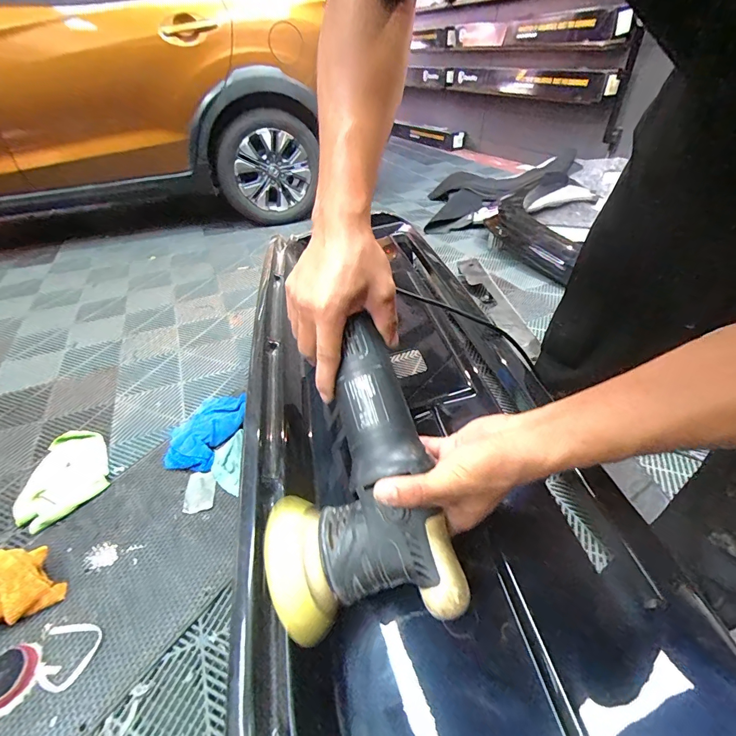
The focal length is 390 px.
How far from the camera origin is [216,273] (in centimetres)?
180.7

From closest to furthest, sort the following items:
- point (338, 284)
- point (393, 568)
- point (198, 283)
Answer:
point (393, 568)
point (338, 284)
point (198, 283)

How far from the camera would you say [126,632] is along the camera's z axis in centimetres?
70.7

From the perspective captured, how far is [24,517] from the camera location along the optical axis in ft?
2.90

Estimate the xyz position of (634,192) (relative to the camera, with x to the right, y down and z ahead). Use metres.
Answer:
(0.347, -0.229, 0.511)

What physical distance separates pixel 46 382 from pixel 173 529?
77.0cm

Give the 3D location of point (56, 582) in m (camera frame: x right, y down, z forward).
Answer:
(-0.606, 0.419, 0.763)

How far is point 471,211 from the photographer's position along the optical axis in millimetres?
2145

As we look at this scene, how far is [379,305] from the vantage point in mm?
354

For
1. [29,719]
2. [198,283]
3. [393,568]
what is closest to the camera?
[393,568]

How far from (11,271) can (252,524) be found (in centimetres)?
210.6

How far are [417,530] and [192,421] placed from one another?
934 mm

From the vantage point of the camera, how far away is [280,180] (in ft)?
7.00

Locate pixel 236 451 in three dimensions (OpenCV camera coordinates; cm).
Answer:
(-32.9, 20.9, 97.8)

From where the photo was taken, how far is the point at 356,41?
1.086ft

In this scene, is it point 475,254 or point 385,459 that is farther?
point 475,254

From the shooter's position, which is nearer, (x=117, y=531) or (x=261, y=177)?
(x=117, y=531)

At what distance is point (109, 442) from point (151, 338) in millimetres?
489

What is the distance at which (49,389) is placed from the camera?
122.1 cm

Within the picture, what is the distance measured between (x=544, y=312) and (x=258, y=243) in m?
1.43

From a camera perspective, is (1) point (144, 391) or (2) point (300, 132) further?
(2) point (300, 132)

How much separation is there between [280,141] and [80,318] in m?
1.31

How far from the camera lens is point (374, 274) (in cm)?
34.6
